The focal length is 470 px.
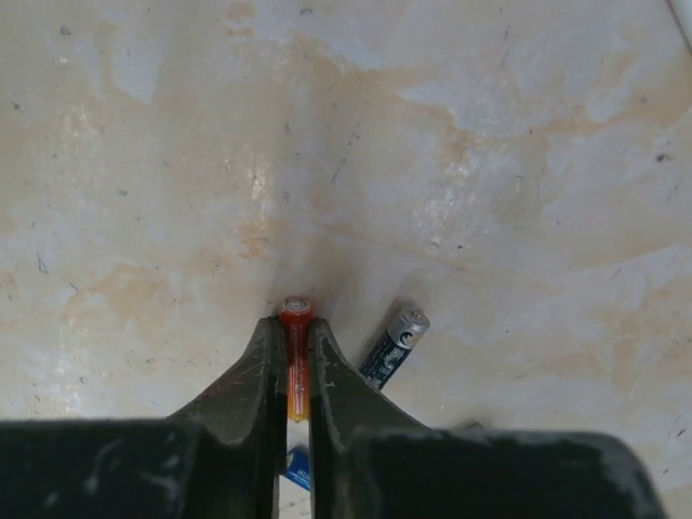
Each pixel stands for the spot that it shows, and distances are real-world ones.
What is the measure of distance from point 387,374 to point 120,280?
9.0 cm

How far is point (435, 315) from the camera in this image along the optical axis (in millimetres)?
149

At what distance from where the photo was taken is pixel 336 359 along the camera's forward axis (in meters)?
0.10

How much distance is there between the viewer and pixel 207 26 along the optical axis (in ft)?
0.37

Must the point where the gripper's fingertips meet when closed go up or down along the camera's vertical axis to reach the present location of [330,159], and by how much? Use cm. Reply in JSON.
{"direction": "up", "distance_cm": 4.9}

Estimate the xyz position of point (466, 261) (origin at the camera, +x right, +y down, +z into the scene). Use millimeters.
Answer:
(35, 0, 141)

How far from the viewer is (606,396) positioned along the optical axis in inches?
6.39

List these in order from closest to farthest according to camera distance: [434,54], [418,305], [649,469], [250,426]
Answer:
[250,426] → [434,54] → [418,305] → [649,469]

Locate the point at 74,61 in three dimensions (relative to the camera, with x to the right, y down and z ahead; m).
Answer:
(-0.071, -0.052, 0.117)

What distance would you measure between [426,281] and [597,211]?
0.165ft

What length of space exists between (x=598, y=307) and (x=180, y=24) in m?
0.14

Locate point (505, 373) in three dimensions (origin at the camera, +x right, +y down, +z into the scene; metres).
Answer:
(0.052, 0.038, 0.159)

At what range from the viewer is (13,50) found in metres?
0.12

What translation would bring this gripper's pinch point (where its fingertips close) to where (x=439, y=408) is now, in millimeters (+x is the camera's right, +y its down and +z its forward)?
(48, 30, 17)

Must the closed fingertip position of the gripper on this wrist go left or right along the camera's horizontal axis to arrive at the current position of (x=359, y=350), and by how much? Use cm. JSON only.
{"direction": "right", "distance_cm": 2.0}

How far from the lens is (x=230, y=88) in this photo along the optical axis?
0.394ft

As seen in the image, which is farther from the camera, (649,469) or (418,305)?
(649,469)

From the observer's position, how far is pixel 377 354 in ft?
0.48

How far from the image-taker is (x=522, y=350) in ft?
0.51

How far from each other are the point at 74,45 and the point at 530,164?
124 mm

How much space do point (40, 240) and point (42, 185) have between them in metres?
0.02

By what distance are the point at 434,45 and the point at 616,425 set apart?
14.1cm

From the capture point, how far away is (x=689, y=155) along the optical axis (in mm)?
128

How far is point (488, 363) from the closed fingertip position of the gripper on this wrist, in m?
0.06

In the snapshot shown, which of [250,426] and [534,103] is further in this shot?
[534,103]

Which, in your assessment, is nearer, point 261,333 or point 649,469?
point 261,333

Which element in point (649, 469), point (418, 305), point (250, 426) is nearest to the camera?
point (250, 426)
